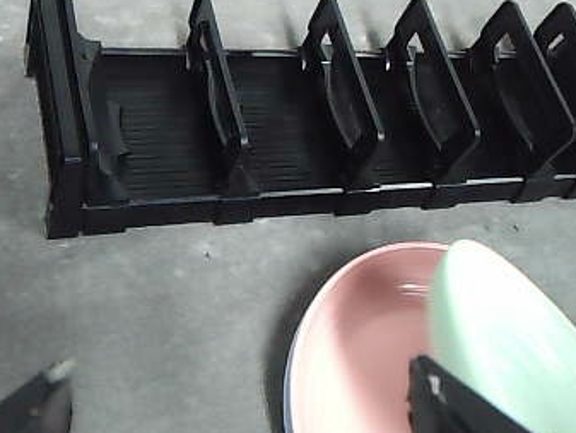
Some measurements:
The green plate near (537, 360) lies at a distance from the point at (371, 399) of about 8.7cm.
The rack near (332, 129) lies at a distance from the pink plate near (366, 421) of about 17.6cm.
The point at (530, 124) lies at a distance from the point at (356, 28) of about 14.0cm.
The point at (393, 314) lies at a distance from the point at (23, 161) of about 22.5cm.
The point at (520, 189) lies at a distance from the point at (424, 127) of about 8.0cm.
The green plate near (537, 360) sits 40.6cm from the camera.
